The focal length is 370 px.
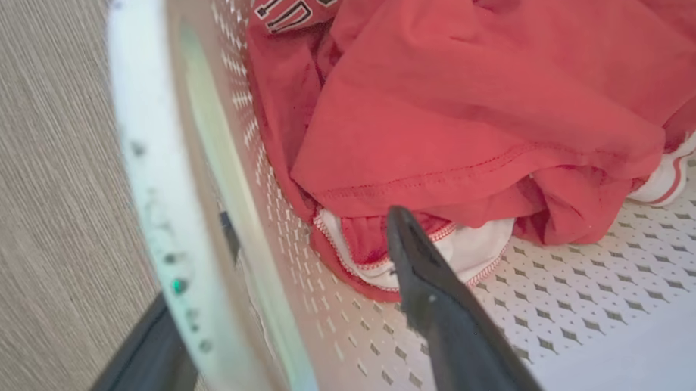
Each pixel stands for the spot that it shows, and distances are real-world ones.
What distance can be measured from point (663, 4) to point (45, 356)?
43.0 centimetres

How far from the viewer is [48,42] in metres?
0.198

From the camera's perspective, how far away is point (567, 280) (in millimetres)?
186

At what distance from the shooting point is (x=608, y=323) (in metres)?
0.165

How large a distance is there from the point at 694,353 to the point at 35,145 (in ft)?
1.107

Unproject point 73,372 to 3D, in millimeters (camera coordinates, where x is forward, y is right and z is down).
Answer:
(259, -199, 129)

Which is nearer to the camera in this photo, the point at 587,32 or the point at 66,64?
the point at 587,32

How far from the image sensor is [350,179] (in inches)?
6.10

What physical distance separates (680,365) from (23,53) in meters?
0.349

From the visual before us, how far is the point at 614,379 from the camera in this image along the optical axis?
14.4 cm

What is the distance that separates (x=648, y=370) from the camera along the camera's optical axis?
5.65 inches

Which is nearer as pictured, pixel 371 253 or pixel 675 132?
pixel 371 253

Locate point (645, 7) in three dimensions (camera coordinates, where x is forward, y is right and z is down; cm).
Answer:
(17.7, 14.4, -9.1)

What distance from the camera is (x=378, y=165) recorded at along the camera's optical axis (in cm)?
14.9

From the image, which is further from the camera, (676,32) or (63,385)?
(63,385)

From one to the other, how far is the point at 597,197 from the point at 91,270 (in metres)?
0.300

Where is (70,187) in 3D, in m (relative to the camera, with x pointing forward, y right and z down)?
(0.220, -0.175, -0.004)

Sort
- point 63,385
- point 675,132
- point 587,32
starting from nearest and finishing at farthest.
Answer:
point 587,32 < point 675,132 < point 63,385

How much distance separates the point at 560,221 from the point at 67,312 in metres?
0.308

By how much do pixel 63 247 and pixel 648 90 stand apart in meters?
0.347

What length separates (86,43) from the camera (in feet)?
0.662

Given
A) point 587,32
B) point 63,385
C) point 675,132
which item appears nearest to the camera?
point 587,32

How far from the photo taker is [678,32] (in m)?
0.180
